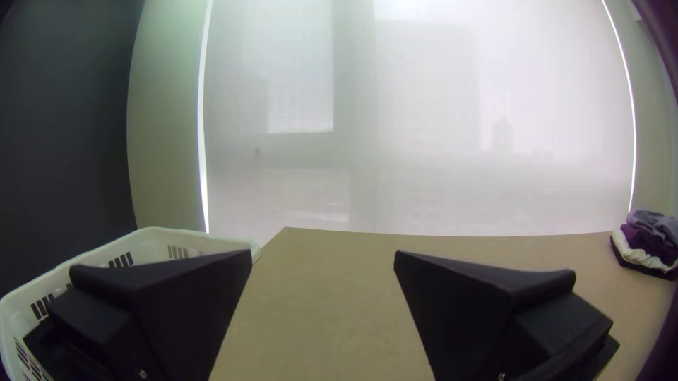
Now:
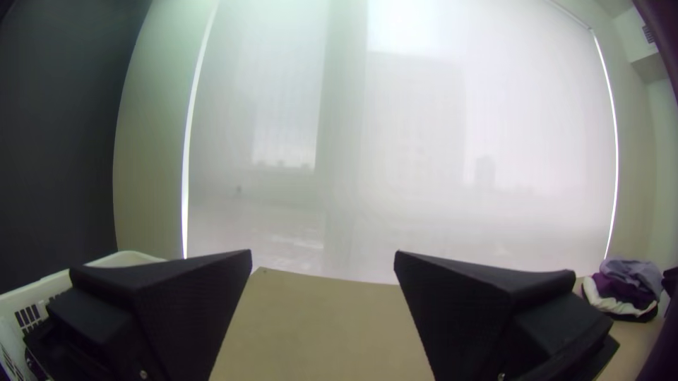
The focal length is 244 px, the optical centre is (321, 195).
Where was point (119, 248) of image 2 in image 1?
[138, 224]
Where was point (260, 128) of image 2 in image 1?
[275, 88]
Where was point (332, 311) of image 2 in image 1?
[361, 262]
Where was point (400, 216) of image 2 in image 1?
[424, 168]
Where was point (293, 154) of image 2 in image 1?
[311, 110]
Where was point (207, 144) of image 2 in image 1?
[222, 111]
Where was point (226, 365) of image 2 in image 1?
[248, 322]
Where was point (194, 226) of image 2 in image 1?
[214, 194]
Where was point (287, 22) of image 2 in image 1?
out of view
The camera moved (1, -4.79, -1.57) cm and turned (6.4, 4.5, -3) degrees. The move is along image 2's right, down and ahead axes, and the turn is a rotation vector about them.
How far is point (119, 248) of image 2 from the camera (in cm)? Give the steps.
Same point in image 1: (138, 224)
Lens distortion: too large to triangulate
Depth by eye ~ 89.3 cm
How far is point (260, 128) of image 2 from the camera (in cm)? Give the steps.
Same point in image 1: (275, 88)
Lens distortion: too large to triangulate
Depth by eye ~ 70.1 cm
